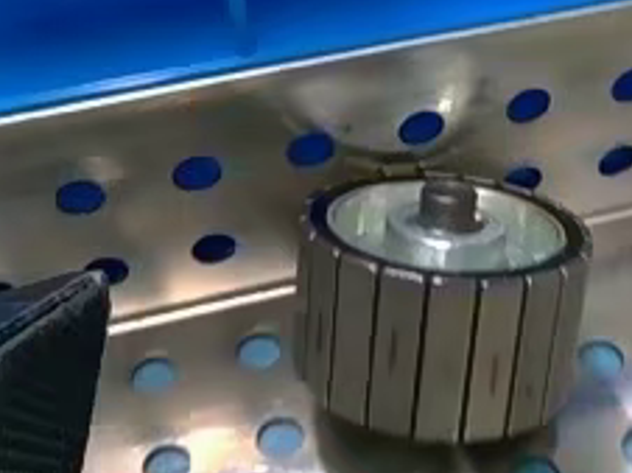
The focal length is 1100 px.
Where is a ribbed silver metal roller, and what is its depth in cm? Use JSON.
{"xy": [440, 286], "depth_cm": 11.9}
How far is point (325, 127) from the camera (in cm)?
13.8
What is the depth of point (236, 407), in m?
0.143
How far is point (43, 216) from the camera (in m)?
0.135
